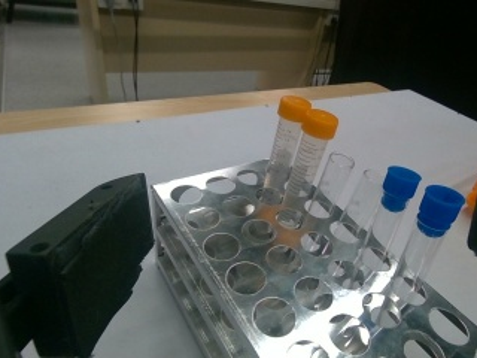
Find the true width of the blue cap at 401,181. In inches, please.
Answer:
Around 0.6 inches.
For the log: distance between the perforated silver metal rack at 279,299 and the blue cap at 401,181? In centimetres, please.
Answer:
Around 8.0 centimetres.
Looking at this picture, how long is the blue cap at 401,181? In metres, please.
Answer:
Around 0.022 metres.
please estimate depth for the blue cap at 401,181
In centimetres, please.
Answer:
Around 15.3 centimetres.
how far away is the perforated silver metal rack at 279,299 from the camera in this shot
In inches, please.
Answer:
Around 5.9 inches.
